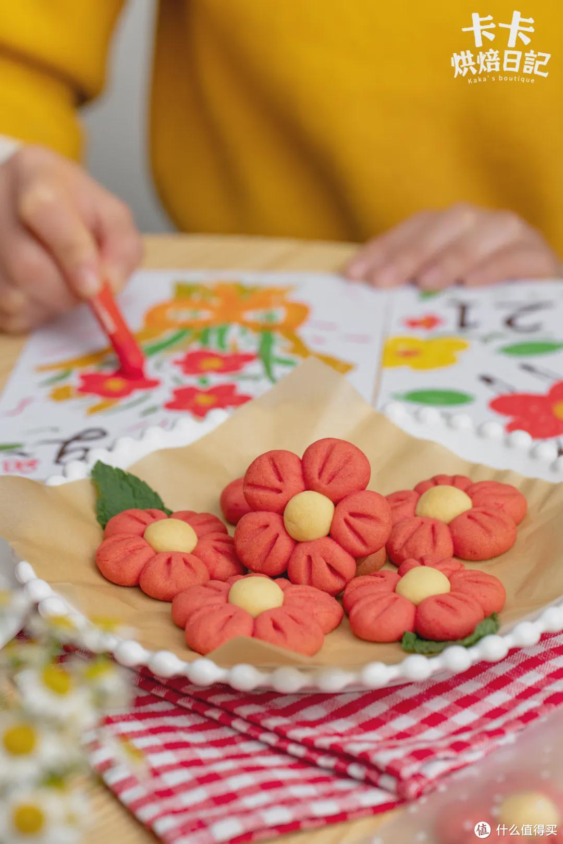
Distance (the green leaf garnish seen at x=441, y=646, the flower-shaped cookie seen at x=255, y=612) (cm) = 6
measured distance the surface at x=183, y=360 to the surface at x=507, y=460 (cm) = 19
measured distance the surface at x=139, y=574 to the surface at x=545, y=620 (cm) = 13
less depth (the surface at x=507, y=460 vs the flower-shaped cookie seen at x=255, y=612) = flower-shaped cookie seen at x=255, y=612
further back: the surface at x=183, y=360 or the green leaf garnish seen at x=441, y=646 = surface at x=183, y=360
